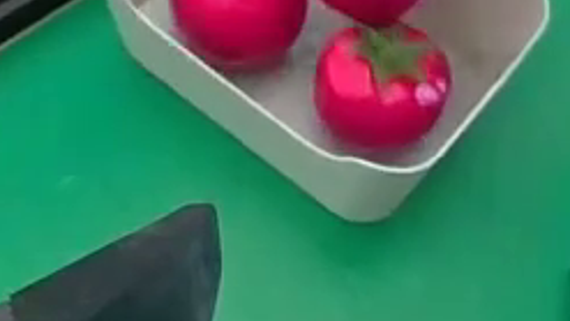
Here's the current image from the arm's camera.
<question>Counting pixel columns from the left edge, does the grey-white bin at (478, 10) come before the middle column?
A) no B) yes</question>
<answer>A)</answer>
<question>Poking the red tomato at (381, 86) so it moves toward the image's vertical centre line: right or left side?
A) left B) right</question>
<answer>B)</answer>
